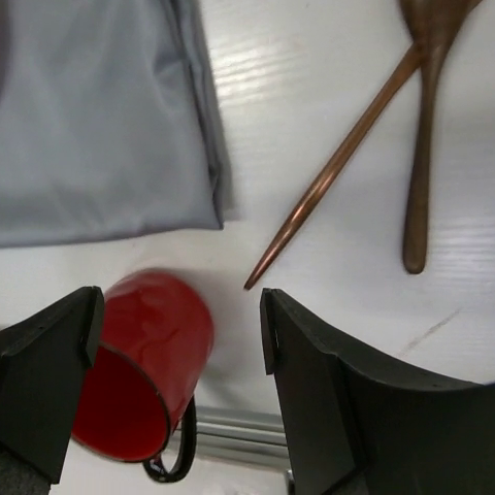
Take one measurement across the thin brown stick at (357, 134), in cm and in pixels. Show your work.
Physical size ≈ 15.1 cm
Endpoints: (246, 289), (419, 50)
Apparent size = sqrt((419 - 246)^2 + (289 - 50)^2) = 295 px
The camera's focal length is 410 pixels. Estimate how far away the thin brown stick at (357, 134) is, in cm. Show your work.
Depth = focal length * physical size / apparent size = 410 * 15.1 / 295 = 21.0 cm
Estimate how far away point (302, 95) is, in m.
0.200
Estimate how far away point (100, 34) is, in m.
0.222
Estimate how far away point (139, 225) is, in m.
0.264
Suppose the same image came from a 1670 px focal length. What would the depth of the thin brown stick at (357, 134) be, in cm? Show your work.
Depth = focal length * physical size / apparent size = 1670 * 15.1 / 295 = 85.5 cm
